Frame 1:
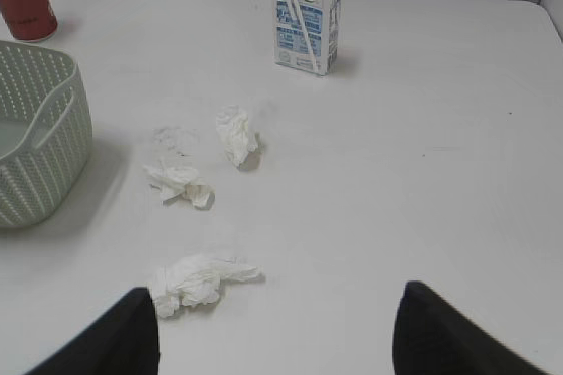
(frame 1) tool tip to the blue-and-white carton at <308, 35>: 44 cm
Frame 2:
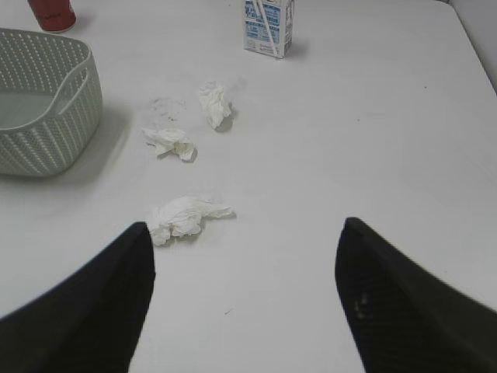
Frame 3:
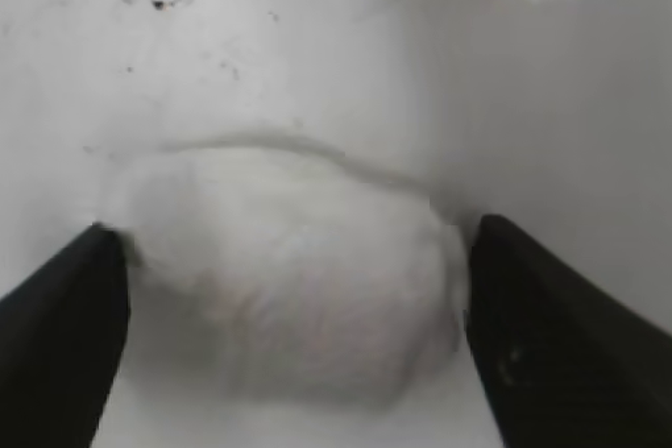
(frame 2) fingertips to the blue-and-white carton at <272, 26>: right: 4 cm; up: 4 cm; forward: 44 cm
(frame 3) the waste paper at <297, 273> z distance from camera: 11 cm
